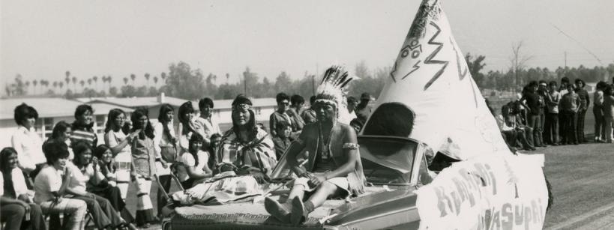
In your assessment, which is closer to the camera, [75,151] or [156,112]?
[75,151]

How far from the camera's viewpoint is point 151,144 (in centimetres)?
955

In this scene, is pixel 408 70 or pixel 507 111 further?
pixel 507 111

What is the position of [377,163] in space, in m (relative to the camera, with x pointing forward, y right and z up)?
(7.21, 0.69, -0.48)

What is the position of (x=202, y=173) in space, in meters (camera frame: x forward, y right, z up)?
(9.35, -1.34, -0.74)

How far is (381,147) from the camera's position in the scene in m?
7.34

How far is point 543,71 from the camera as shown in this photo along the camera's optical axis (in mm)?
54375

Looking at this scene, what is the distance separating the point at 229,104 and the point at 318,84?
4671 cm

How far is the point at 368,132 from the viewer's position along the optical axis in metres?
8.80

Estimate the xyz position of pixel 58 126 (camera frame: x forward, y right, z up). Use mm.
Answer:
(9109, -3080, -140)

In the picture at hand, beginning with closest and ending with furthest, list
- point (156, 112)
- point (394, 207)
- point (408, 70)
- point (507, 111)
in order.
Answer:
1. point (394, 207)
2. point (408, 70)
3. point (507, 111)
4. point (156, 112)

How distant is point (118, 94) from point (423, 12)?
46399mm

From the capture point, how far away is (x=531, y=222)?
25.0ft

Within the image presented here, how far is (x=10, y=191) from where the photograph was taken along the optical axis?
304 inches

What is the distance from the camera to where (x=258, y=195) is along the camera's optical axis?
20.5 feet

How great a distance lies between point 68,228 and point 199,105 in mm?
2666

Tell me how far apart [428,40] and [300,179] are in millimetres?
3930

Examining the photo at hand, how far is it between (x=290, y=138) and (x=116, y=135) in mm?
2654

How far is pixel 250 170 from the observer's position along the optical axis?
7.17 m

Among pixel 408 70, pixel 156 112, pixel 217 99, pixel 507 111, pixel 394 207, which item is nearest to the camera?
pixel 394 207

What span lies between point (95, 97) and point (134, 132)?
35.9m

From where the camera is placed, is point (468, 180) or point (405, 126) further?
point (405, 126)

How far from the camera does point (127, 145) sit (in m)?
9.25
